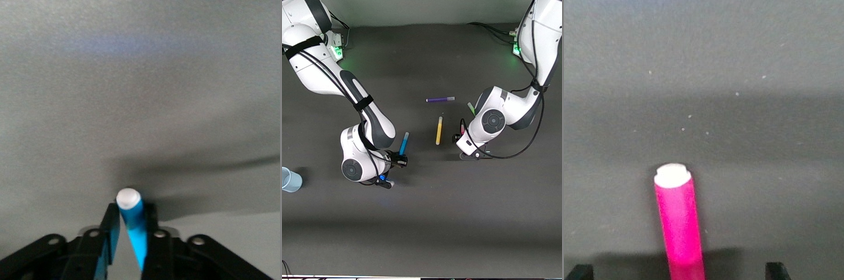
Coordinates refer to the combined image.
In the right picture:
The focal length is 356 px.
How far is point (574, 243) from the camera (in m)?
0.158
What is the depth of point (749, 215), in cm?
16.2
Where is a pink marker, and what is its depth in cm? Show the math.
Pixel: (683, 255)
Edge pixels: (669, 271), (703, 266)
Span in pixels = √((703 - 669)² + (271 - 266)²) = 34 px
Actual span ≈ 1.6 cm
Depth = focal length × actual span / span in pixels = 356 × 1.6 / 34 = 16.8 cm
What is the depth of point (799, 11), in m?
0.136
